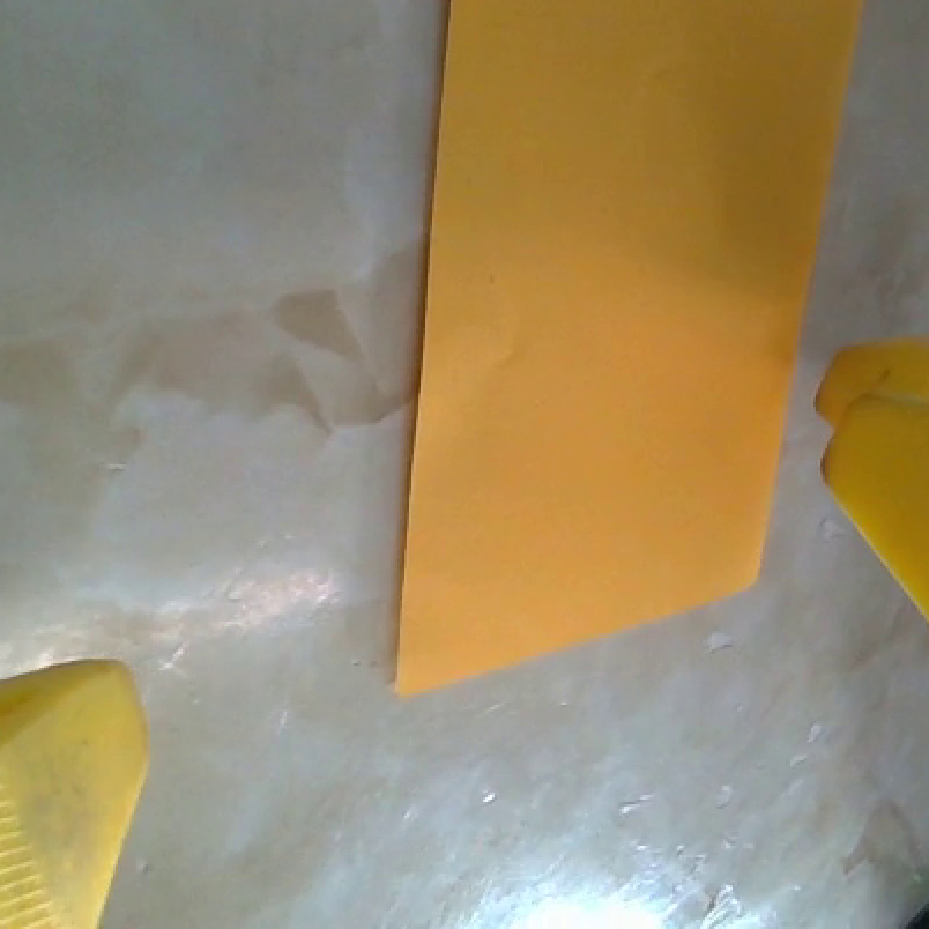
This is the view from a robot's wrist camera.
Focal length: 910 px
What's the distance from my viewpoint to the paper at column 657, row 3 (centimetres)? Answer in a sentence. The camera sees the paper at column 657, row 3 at a depth of 15.6 cm.
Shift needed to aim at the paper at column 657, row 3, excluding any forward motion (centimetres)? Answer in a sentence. Pointing the fingers straight at the paper at column 657, row 3 calls for a shift of 1.8 cm right and 6.2 cm up.
